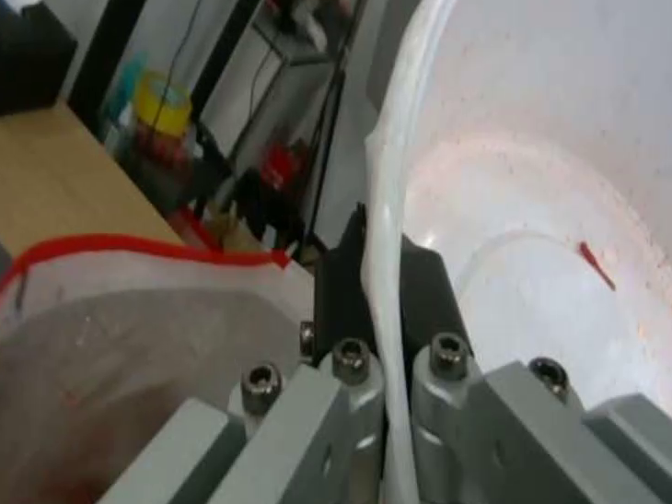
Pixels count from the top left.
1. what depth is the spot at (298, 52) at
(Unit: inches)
About 72.4 in.
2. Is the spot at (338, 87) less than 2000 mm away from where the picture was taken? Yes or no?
No.
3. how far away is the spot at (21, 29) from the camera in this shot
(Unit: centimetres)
About 57.6 cm.
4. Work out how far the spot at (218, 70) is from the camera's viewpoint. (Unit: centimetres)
About 135.5 cm.
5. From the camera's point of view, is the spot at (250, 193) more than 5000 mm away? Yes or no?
No.
